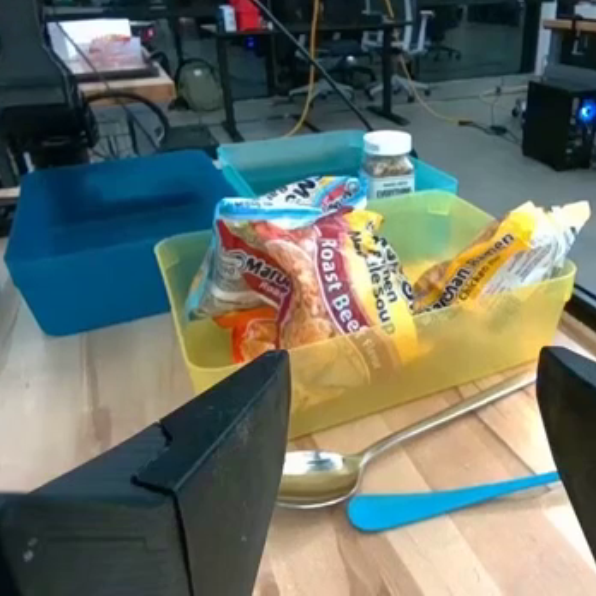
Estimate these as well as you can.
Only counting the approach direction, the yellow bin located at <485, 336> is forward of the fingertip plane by 8.7 inches.
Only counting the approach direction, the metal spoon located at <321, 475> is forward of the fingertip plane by 5.3 inches.
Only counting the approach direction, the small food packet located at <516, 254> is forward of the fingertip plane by 8.6 inches.
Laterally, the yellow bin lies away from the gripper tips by 2.3 inches right.
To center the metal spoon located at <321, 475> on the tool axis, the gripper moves 1.5 inches left and 5.3 inches down.
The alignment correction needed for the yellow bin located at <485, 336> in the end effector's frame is 2.3 inches right and 3.9 inches down.
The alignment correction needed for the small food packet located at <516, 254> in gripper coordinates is 2.9 inches right and 1.7 inches down.
